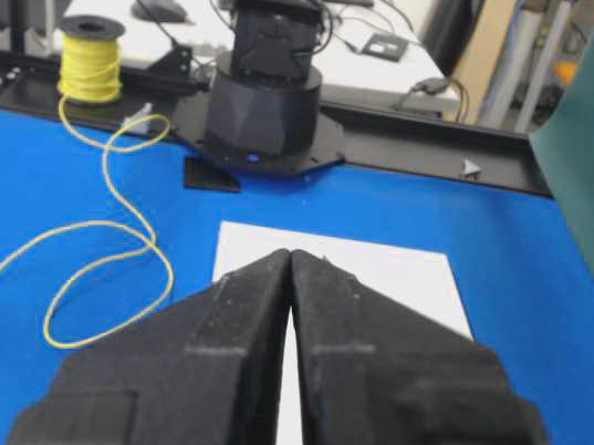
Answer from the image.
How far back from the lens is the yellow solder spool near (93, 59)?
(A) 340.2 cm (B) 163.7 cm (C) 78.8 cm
C
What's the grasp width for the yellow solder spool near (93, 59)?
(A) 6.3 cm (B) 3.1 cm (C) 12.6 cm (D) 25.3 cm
A
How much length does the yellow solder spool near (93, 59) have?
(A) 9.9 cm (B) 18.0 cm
A
